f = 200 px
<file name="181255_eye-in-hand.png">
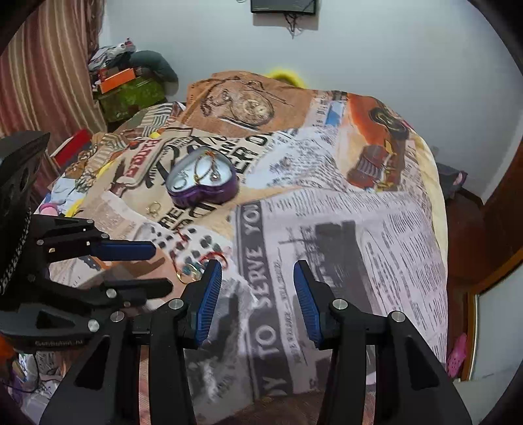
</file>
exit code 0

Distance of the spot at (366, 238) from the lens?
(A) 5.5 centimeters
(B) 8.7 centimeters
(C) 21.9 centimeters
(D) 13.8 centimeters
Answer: (C) 21.9 centimeters
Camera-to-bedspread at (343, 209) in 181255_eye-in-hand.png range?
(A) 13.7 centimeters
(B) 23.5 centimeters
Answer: (B) 23.5 centimeters
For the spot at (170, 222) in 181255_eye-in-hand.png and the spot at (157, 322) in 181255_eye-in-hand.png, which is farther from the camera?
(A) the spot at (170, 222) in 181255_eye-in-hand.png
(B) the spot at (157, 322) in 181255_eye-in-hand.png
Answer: (A) the spot at (170, 222) in 181255_eye-in-hand.png
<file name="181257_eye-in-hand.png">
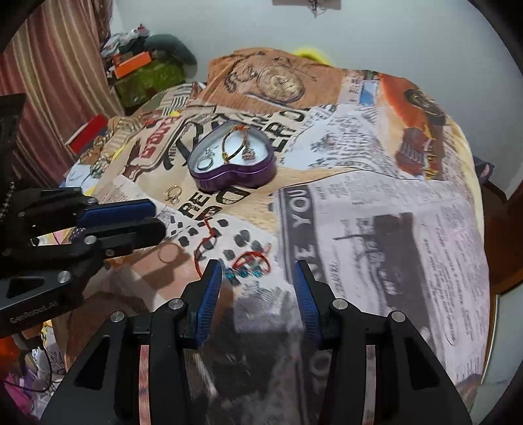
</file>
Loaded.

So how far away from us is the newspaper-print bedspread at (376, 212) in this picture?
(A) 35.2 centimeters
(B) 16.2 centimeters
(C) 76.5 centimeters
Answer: (B) 16.2 centimeters
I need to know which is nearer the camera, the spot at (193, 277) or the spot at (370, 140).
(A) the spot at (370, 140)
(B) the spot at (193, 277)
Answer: (B) the spot at (193, 277)
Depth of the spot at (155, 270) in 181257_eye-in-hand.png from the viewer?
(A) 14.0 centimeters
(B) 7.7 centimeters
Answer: (A) 14.0 centimeters
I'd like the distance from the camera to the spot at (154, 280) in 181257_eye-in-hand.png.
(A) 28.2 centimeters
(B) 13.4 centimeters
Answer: (B) 13.4 centimeters
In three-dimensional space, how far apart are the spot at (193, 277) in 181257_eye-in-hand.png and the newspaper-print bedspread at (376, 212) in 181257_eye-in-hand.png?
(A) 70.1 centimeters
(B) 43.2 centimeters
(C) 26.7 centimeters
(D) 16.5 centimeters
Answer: (D) 16.5 centimeters
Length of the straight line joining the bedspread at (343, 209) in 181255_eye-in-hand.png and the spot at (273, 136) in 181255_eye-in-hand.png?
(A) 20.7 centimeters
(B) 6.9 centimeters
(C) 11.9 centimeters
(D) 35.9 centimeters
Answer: (A) 20.7 centimeters
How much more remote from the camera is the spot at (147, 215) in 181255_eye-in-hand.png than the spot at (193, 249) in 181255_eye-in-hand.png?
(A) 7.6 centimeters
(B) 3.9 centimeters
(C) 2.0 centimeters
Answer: (A) 7.6 centimeters
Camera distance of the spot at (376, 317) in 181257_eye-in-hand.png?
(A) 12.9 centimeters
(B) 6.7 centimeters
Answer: (B) 6.7 centimeters
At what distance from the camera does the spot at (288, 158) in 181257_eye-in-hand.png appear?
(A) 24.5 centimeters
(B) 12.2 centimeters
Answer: (A) 24.5 centimeters
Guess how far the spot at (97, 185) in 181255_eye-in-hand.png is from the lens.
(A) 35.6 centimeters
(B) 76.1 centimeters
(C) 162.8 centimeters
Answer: (A) 35.6 centimeters
